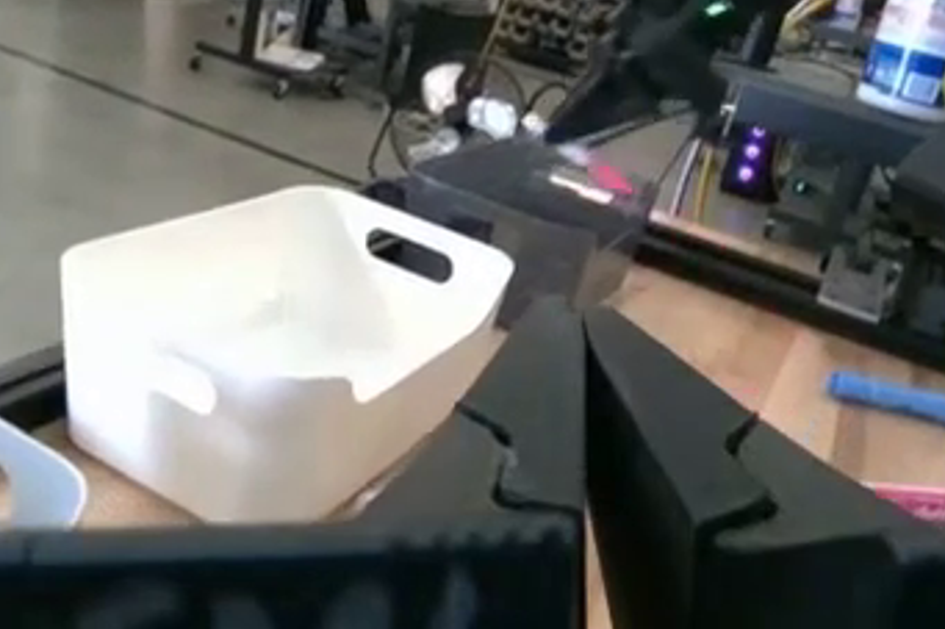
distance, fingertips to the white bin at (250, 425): 238 millimetres.
